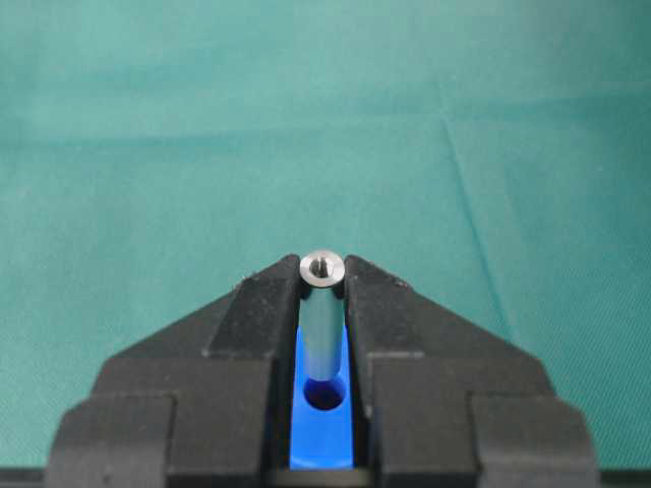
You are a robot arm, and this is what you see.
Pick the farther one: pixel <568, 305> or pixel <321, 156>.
pixel <321, 156>

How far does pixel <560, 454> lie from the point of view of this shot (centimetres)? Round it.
8

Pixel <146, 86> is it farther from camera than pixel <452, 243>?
Yes.

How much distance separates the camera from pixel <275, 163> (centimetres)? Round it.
33

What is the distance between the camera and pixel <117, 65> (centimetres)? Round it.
36

